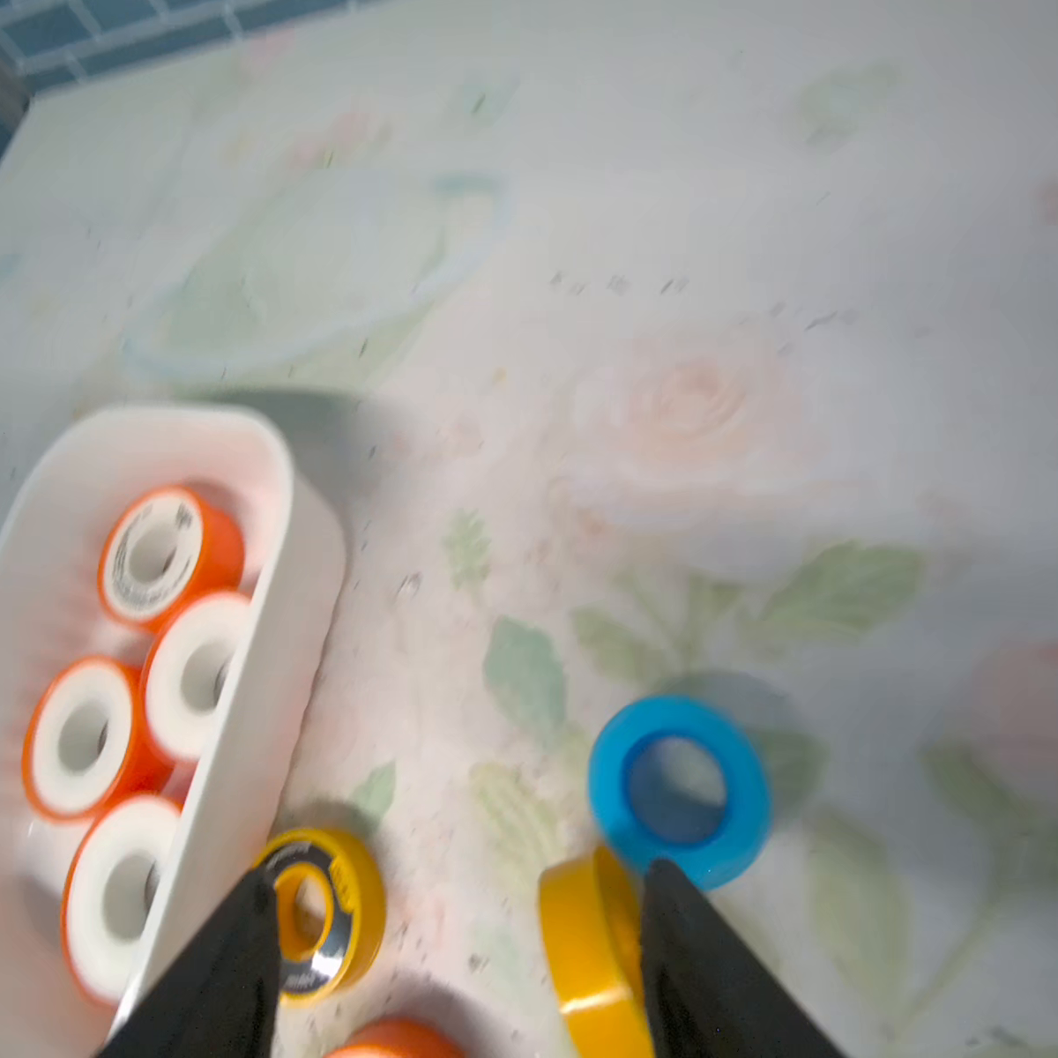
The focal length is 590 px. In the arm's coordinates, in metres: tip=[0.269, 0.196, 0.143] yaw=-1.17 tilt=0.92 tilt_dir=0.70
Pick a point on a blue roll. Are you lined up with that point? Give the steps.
Blue roll: at (679, 792)
Spot straight below the gripper: (586, 850)
Error right in the picture ≈ 0.034 m
Error up in the picture ≈ 0.018 m
Picture right, in the arm's axes = (cos(yaw), sin(yaw)) = (cos(-1.17), sin(-1.17)) = (0.390, -0.921)
Picture up, in the arm's axes = (-sin(yaw), cos(yaw)) = (0.921, 0.390)
Move = error right × picture right + error up × picture up = 0.034 × (0.390, -0.921) + 0.018 × (0.921, 0.390) = (0.030, -0.024) m
New position = tip + move = (0.269, 0.196) + (0.030, -0.024) = (0.299, 0.172) m
Distance to move = √(0.030² + (-0.024)²) = 0.038 m
Lined up (within 0.02 m)? 0.038 ≥ 0.02, so no
